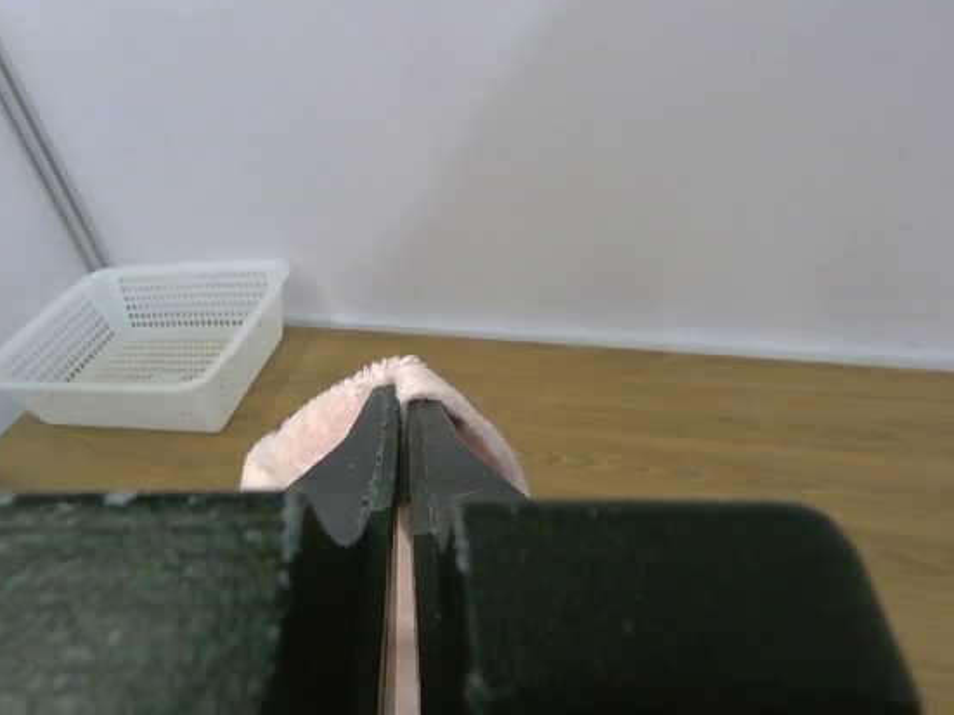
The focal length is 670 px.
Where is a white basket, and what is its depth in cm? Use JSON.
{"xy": [160, 347], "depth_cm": 97.9}
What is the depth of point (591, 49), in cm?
61.5
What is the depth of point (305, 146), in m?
0.796
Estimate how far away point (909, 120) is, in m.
0.554
